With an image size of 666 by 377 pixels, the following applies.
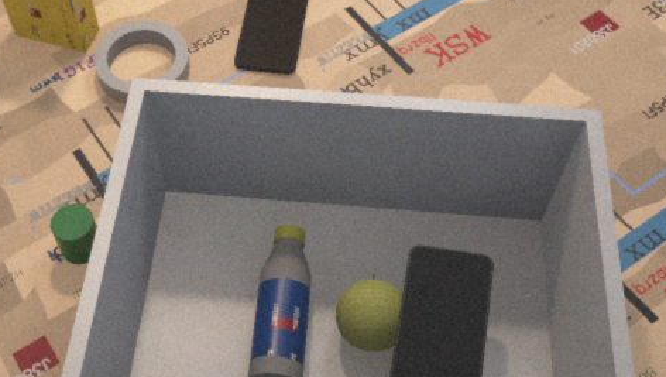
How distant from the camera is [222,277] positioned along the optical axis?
2.858ft

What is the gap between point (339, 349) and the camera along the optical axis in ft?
2.752

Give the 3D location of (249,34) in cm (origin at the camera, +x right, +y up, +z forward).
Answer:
(-9.5, 17.5, 102.6)

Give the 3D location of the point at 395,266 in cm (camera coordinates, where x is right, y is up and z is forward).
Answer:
(6.0, -7.4, 88.6)

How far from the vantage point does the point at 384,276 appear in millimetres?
880

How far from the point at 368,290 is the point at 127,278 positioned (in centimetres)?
20.8

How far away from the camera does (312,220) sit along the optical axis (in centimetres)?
90.8

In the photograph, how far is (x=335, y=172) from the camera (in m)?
0.869

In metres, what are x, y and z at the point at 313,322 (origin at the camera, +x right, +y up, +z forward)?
(-0.018, -0.124, 0.851)

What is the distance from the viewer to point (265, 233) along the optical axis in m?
0.898

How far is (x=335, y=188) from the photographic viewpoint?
89.3 cm

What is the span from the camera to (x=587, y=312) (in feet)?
2.423

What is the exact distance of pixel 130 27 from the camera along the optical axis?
3.296ft
